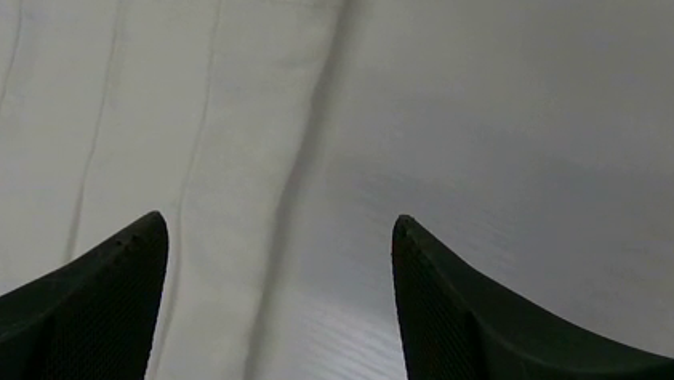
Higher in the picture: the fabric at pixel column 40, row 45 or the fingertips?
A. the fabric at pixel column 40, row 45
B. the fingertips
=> A
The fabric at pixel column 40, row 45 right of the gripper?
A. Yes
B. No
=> B
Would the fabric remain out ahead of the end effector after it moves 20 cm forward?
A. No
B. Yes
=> A
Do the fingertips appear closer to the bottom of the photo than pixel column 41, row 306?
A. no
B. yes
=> A
